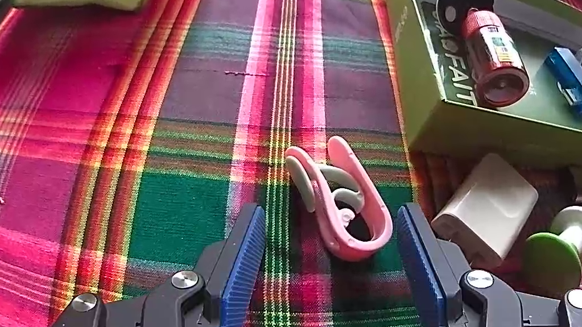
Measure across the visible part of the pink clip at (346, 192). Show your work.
Actual span: about 2.4 cm
Endpoints: (311, 211), (370, 180)
Span in pixels = sqrt((370 - 311)^2 + (211 - 180)^2) = 67 px
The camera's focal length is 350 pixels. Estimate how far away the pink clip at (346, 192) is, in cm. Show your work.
Distance from the camera = focal length * actual span / span in pixels = 350 * 2.4 / 67 = 12.5 cm
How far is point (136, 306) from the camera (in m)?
0.068
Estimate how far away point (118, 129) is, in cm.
13.6
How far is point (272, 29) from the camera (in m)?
0.193
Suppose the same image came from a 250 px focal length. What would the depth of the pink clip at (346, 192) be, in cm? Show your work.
Distance from the camera = focal length * actual span / span in pixels = 250 * 2.4 / 67 = 9.0 cm
